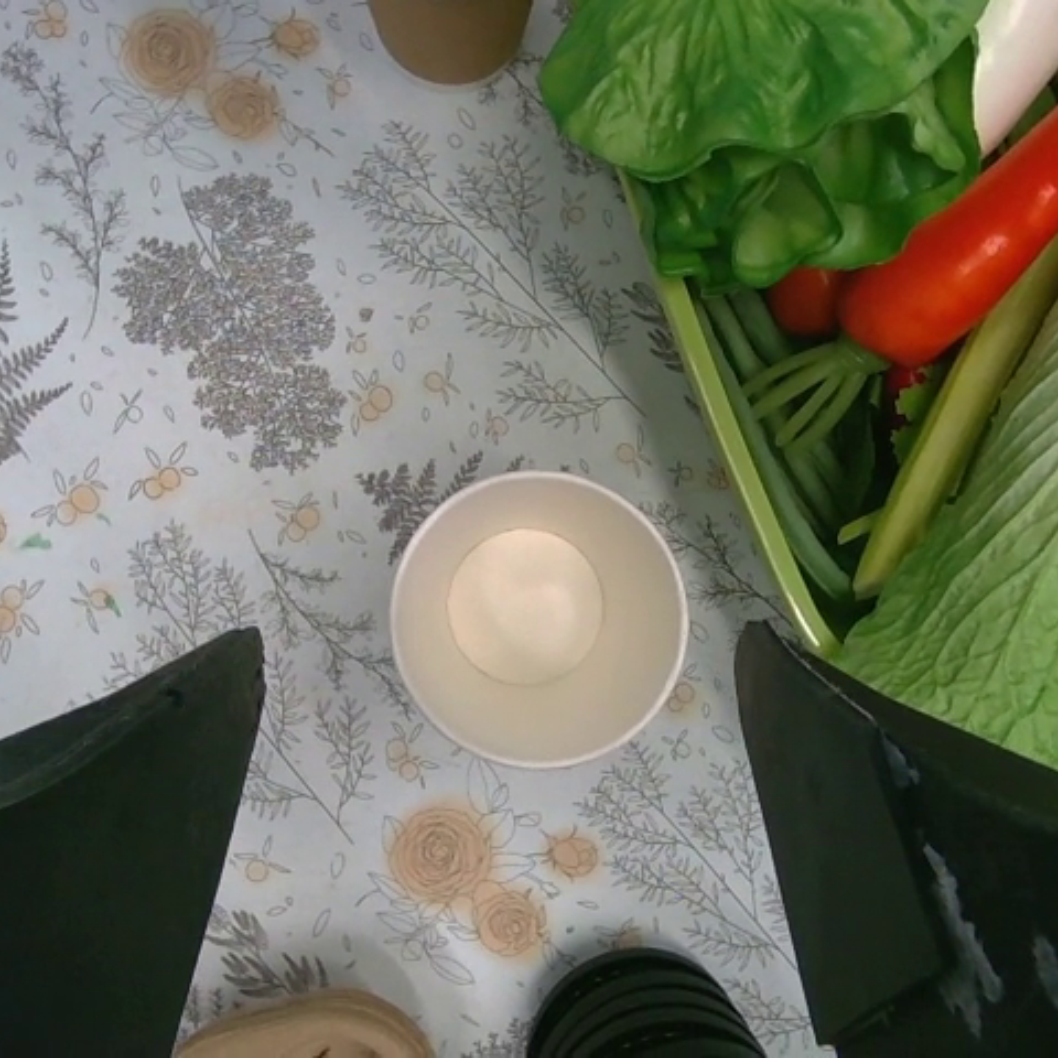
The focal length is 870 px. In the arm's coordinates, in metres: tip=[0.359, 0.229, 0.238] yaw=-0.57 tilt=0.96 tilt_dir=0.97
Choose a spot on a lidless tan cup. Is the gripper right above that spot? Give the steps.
Lidless tan cup: pixel (450, 42)
Where the gripper would land: (483, 627)
Error right in the picture ≈ -0.014 m
Error up in the picture ≈ 0.228 m
Picture right, in the arm's axes = (cos(yaw), sin(yaw)) = (cos(-0.57), sin(-0.57)) = (0.842, -0.540)
Picture up, in the arm's axes = (-sin(yaw), cos(yaw)) = (0.540, 0.842)
Move = error right · picture right + error up · picture up = -0.014 · (0.842, -0.540) + 0.228 · (0.540, 0.842) = (0.111, 0.200) m
New position = tip + move = (0.359, 0.229) + (0.111, 0.200) = (0.470, 0.429) m
Distance to move = √(0.111² + 0.200²) = 0.229 m
Lined up (within 0.02 m)? 0.229 ≥ 0.02, so no
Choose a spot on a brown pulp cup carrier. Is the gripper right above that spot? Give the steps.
Brown pulp cup carrier: pixel (338, 1023)
Where the gripper would land: (483, 627)
Error right in the picture ≈ -0.050 m
Error up in the picture ≈ -0.139 m
Picture right, in the arm's axes = (cos(yaw), sin(yaw)) = (cos(-0.57), sin(-0.57)) = (0.842, -0.540)
Picture up, in the arm's axes = (-sin(yaw), cos(yaw)) = (0.540, 0.842)
Move = error right · picture right + error up · picture up = -0.050 · (0.842, -0.540) + (-0.139) · (0.540, 0.842) = (-0.117, -0.090) m
New position = tip + move = (0.359, 0.229) + (-0.117, -0.090) = (0.242, 0.139) m
Distance to move = √((-0.117)² + (-0.090)²) = 0.148 m
Lined up (within 0.02 m)? 0.148 ≥ 0.02, so no
